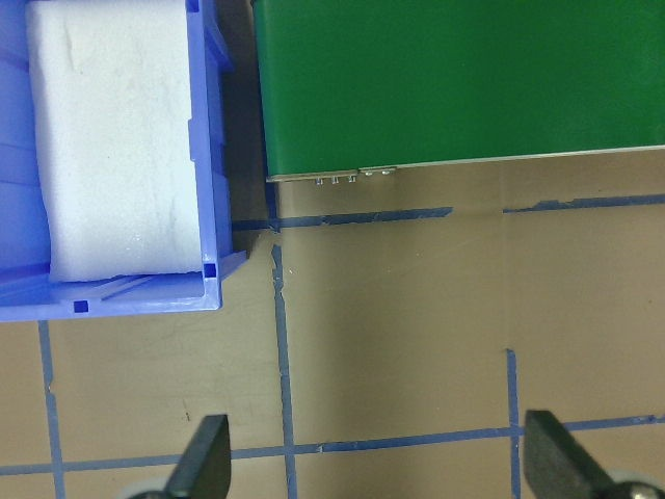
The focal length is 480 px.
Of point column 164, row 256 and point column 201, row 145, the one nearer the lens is point column 201, row 145.
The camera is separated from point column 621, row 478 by 0.52 metres.
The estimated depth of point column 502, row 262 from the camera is 0.50 metres.
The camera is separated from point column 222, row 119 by 0.47 metres.
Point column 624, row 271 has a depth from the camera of 0.51 metres.
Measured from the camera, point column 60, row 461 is 0.49 metres away.
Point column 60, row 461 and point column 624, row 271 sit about 0.62 metres from each other.
